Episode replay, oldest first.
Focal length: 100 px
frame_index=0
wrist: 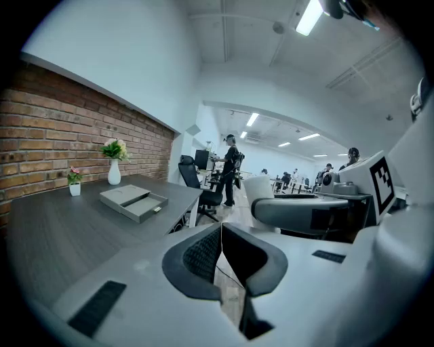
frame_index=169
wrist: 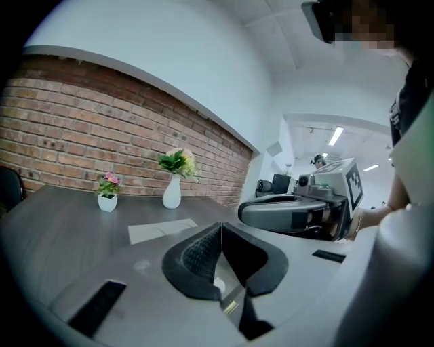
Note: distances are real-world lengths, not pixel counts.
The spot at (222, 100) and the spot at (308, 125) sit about 3.00 m from each other.
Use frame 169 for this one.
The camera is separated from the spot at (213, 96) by 0.62 m.
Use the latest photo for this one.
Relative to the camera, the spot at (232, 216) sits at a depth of 0.65 m.
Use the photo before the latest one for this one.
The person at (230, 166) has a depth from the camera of 2.32 m.
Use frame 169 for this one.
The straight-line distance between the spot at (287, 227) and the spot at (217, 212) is 0.62 m.
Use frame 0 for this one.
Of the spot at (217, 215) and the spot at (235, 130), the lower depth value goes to the spot at (217, 215).
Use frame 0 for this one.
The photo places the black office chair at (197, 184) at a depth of 1.77 m.
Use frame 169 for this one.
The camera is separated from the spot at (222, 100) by 0.69 m.
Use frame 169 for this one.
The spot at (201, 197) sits 0.87 m from the camera.
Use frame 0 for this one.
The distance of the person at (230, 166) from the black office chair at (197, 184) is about 0.91 m.
